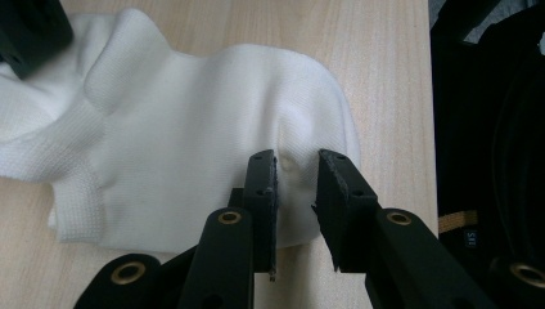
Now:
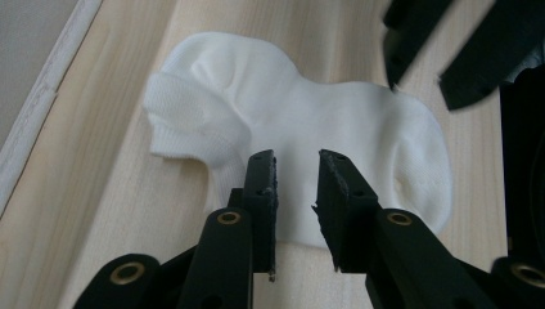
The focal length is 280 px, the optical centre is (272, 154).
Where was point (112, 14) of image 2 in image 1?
out of view
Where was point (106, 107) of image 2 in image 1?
out of view
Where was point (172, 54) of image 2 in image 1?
hidden
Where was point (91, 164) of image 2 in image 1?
out of view
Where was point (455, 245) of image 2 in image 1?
hidden
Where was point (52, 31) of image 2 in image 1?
out of view
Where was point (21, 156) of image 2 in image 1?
out of view
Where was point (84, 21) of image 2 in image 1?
out of view
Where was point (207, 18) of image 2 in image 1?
out of view
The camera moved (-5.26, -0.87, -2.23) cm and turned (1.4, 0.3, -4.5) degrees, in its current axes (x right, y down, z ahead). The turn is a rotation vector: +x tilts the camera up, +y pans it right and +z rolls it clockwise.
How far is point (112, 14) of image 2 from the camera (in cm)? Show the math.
Same point in image 1: out of view, so can't triangulate
Depth ≈ 15.2 cm
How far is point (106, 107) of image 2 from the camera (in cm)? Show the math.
Same point in image 1: out of view, so can't triangulate
Depth ≈ 13.9 cm
